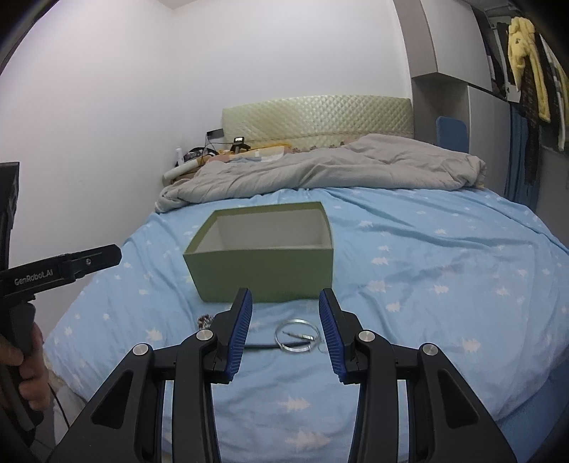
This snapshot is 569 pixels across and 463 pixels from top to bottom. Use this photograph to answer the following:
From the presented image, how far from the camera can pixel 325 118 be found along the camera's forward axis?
1628 millimetres

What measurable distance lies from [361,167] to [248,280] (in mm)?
682

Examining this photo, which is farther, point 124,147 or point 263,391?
point 124,147

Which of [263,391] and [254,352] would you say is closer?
[263,391]

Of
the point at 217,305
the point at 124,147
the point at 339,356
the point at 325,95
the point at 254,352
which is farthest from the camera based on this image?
the point at 325,95

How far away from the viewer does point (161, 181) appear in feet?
4.93

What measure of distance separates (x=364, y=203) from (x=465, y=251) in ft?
1.15

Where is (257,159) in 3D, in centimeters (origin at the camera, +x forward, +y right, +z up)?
(149.7, -18.2, 56.5)

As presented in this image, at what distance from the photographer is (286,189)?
0.85 metres

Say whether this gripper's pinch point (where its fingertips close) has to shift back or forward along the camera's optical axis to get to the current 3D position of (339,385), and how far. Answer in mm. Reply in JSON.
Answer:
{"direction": "forward", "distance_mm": 82}

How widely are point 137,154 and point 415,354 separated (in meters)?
1.65

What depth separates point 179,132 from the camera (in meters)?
1.70

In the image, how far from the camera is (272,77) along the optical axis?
1545 millimetres

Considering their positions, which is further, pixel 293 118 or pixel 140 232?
pixel 293 118

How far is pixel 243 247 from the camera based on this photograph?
0.51 metres

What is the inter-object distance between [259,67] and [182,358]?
2.11 meters

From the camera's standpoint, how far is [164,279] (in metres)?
0.44

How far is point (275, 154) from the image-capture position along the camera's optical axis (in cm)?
150.5

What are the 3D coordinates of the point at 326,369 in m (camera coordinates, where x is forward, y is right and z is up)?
(0.235, 0.056, -0.165)

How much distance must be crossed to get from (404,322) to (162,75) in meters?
2.18

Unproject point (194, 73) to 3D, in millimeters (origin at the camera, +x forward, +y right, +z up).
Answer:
(1509, -829, 1543)

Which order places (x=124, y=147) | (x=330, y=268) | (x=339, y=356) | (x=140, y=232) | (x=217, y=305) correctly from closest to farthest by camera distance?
(x=339, y=356), (x=330, y=268), (x=217, y=305), (x=140, y=232), (x=124, y=147)

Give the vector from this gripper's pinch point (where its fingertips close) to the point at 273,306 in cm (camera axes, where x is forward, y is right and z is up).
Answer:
(20.6, -1.5, -7.3)

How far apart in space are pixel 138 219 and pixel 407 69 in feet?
8.45

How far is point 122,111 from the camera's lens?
0.95m

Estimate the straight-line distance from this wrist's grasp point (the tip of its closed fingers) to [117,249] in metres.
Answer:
0.15

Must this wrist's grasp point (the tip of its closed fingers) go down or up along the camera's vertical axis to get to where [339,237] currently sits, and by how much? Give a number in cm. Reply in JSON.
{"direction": "up", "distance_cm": 3.6}
